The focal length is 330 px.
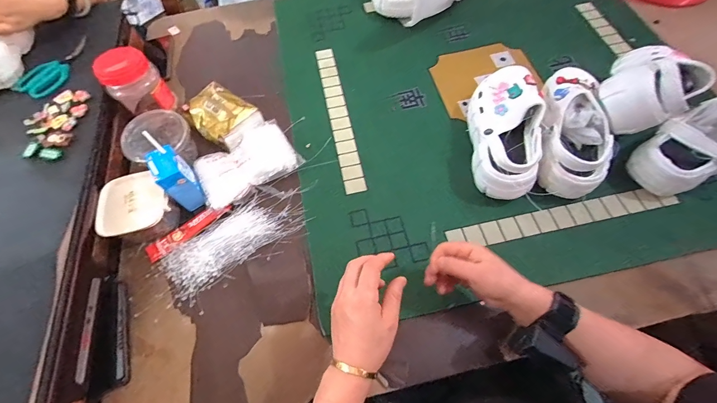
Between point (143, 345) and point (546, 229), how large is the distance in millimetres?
674

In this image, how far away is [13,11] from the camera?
1.960 feet

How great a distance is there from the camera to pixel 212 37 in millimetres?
845

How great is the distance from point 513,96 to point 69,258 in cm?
74.5

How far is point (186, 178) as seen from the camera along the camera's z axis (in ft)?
1.850

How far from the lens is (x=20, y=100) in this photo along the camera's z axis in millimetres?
619

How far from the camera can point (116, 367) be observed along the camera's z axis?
506 millimetres

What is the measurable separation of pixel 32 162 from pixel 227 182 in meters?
0.308

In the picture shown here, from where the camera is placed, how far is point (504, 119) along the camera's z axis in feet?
1.905

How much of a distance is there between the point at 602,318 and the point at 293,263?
0.439 m

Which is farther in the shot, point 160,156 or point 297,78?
point 297,78

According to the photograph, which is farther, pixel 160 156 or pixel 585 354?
pixel 160 156

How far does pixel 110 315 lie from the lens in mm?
532

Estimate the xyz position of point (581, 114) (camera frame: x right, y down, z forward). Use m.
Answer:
(0.358, -0.141, 0.528)

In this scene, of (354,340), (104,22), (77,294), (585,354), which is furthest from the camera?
(104,22)

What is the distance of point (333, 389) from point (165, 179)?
0.411 metres

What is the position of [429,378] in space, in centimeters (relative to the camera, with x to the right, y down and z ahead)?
(10.1, 25.2, 46.8)

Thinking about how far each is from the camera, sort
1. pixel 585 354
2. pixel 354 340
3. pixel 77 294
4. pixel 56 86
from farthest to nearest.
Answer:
pixel 56 86, pixel 77 294, pixel 585 354, pixel 354 340

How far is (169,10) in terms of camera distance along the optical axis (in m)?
1.132

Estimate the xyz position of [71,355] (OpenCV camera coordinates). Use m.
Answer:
(-0.388, 0.208, 0.450)

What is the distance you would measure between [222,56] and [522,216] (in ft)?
2.538

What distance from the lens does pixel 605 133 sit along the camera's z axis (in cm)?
52.4

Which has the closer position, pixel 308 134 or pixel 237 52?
pixel 308 134
